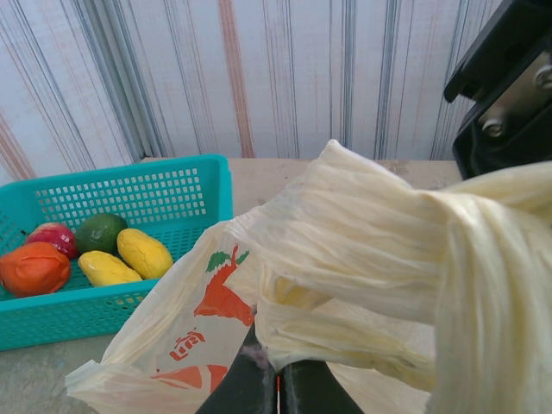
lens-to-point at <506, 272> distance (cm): 7.2
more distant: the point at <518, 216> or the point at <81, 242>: point at <81, 242>
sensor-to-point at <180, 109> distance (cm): 76.0
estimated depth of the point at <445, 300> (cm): 7.8
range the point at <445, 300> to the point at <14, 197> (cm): 60.3
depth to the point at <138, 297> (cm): 33.2
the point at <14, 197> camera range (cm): 50.0
